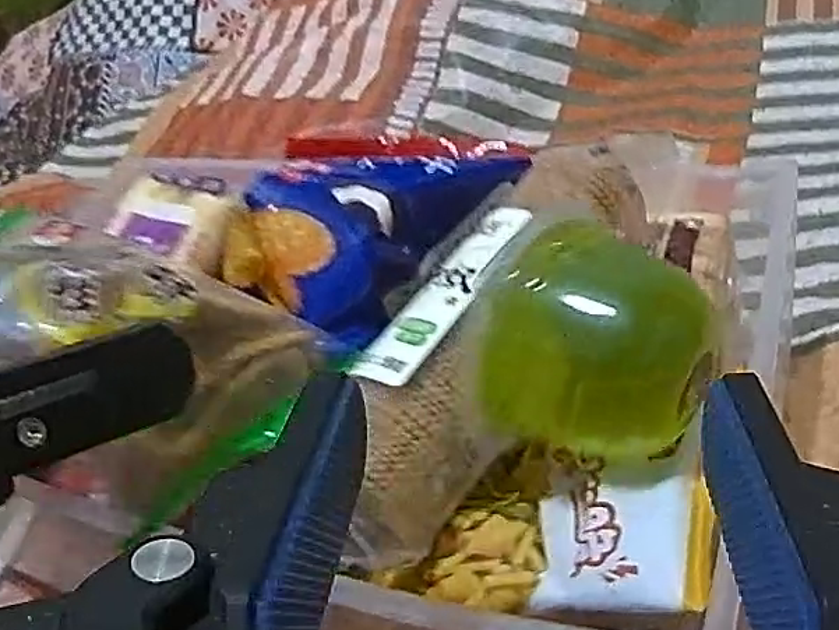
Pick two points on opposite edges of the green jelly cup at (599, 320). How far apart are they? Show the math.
Actual size ~ 4.5 cm
Edges: (546, 447), (633, 241)
Size in the image = sqrt((633 - 546)**2 + (447 - 241)**2) = 224 px
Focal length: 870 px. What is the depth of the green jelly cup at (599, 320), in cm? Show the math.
Distance from the camera = focal length * actual size / size in the image = 870 * 4.5 / 224 = 17.5 cm
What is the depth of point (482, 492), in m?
0.19
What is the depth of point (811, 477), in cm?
9.1
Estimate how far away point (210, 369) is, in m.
0.18
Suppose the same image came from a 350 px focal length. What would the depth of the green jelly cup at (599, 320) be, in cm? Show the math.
Distance from the camera = focal length * actual size / size in the image = 350 * 4.5 / 224 = 7.0 cm
